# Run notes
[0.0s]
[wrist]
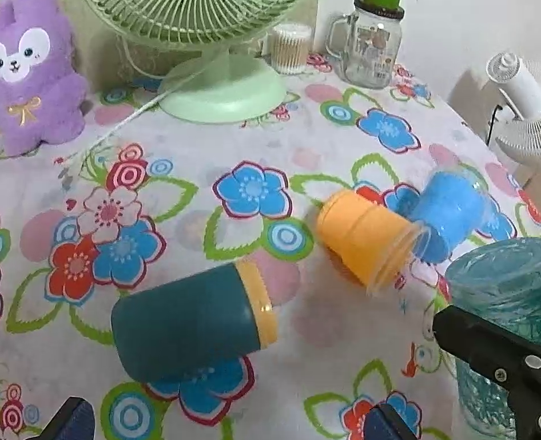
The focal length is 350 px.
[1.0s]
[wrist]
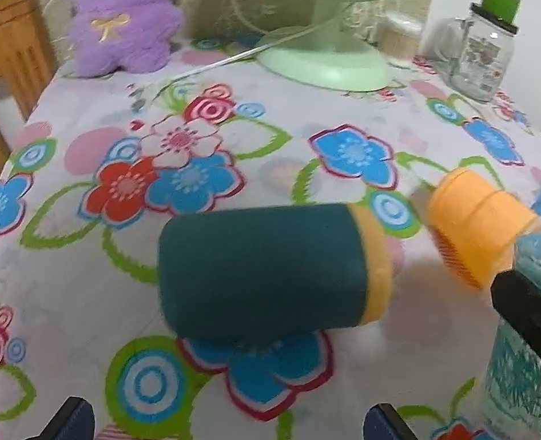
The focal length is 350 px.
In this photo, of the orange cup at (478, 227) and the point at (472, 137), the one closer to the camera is the orange cup at (478, 227).
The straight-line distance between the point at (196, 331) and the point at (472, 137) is 37.8 cm.
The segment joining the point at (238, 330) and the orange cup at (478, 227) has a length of 16.4 cm.
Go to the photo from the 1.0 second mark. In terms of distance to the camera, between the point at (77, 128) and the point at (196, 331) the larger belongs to the point at (77, 128).
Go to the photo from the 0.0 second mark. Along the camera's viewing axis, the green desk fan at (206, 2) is 27.0 cm out.
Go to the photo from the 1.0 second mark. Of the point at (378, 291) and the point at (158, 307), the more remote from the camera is the point at (158, 307).
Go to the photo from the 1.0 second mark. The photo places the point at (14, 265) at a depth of 20.0 cm.
